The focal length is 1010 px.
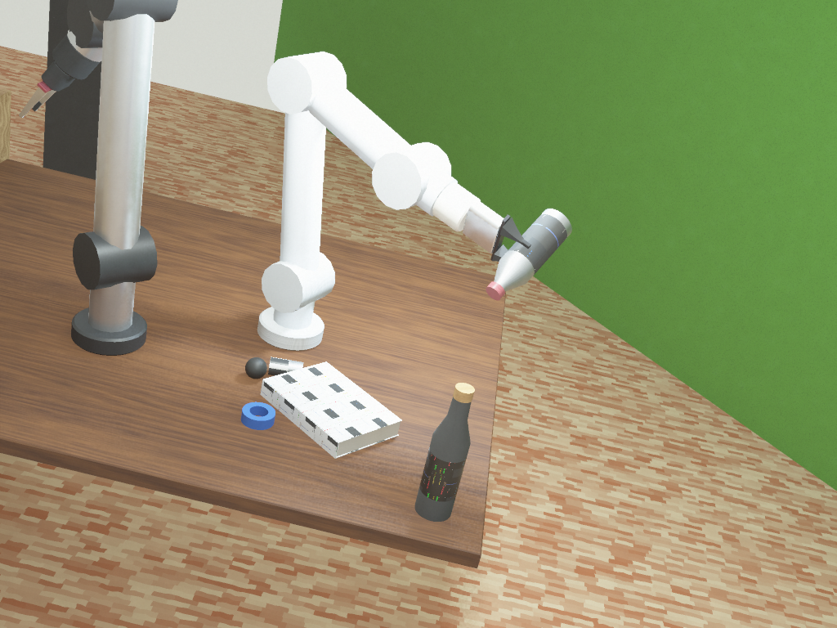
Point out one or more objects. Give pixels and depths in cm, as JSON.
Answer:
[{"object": "battery", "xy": [283, 366], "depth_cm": 186.3}, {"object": "ball", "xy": [256, 368], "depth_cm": 183.3}]

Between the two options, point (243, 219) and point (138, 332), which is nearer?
point (138, 332)

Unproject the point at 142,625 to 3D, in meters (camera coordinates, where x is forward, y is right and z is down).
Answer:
(2.395, -0.652, 0.735)

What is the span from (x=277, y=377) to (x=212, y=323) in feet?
0.863

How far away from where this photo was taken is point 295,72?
5.792ft

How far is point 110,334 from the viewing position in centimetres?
182.3

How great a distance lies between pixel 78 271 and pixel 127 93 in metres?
0.345

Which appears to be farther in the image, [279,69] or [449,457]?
[279,69]

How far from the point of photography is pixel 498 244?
5.644ft

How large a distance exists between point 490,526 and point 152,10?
1.894 metres

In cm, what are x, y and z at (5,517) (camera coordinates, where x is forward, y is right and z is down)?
(261.9, -106.7, 52.5)

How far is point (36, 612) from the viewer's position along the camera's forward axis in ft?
7.749

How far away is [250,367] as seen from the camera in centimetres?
183.4

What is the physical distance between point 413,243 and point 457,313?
254.2 centimetres

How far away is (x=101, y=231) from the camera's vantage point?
68.72 inches

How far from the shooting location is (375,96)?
220.64 inches

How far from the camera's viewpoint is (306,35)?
612.3 centimetres

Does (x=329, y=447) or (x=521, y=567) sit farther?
(x=521, y=567)
